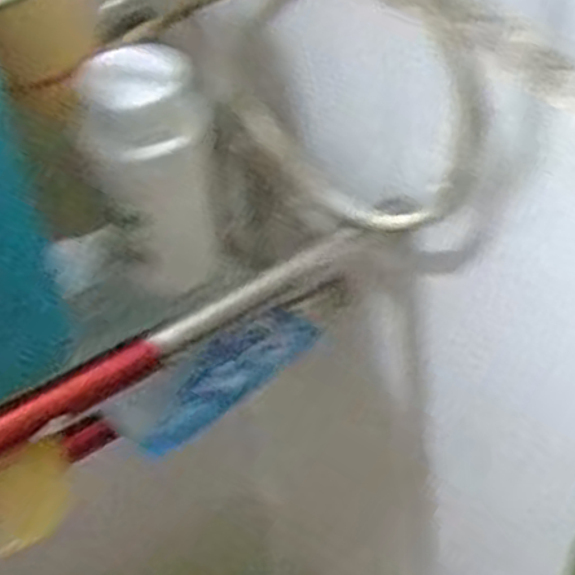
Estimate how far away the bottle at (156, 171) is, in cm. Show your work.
Edge pixels: (145, 44), (161, 297)
True span ≈ 11.6 cm
Span in the image = sqrt((161 - 145)^2 + (297 - 44)^2) = 254 px
Focal length ≈ 940 px
Depth = focal length * true span / span in the image = 940 * 11.6 / 254 = 42.9 cm
